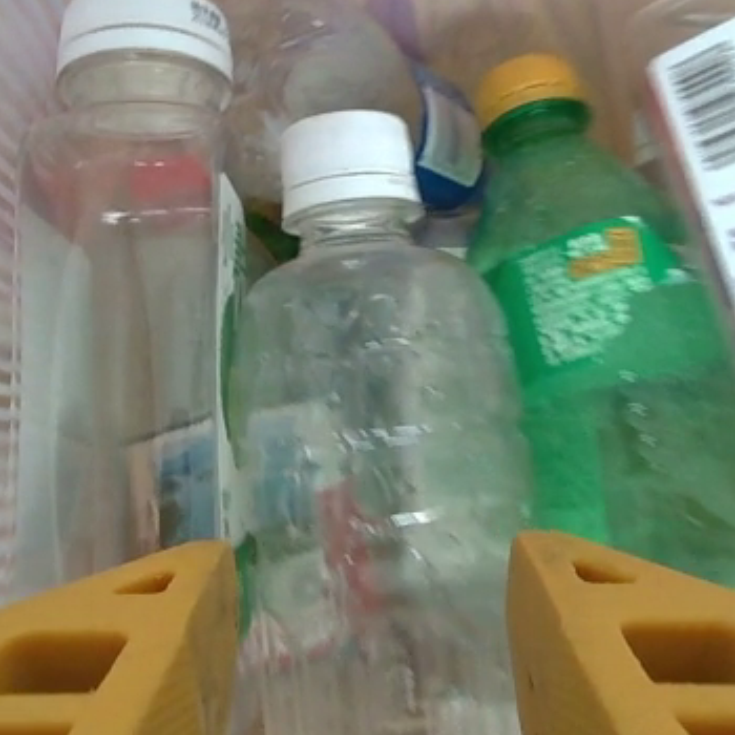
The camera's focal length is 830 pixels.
(1) Stitching this image onto the left end of a panorama, would the green bottle at pixel 639,416 sit nearer the stitch line than the far edge?
Solution: yes
(2) If this image were projected onto a see-through screen, is the green bottle at pixel 639,416 on the left or right for viewers behind the screen?
Solution: left
